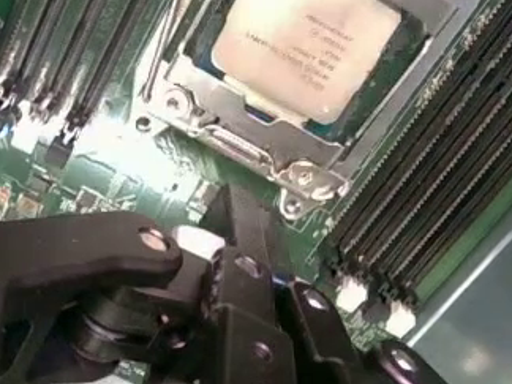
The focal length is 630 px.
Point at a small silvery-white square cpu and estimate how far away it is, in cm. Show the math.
Position in the image: (305, 33)
Edges: (236, 0), (368, 74)
Apparent size = √((368 − 236)² + (74 − 0)²) = 151 px
True size ≈ 4.4 cm
Depth = focal length × true size ÷ apparent size = 630 × 4.4 ÷ 151 = 18.4 cm
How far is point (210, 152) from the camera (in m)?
0.20
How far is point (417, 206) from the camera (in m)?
0.21
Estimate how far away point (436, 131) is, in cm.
19.7
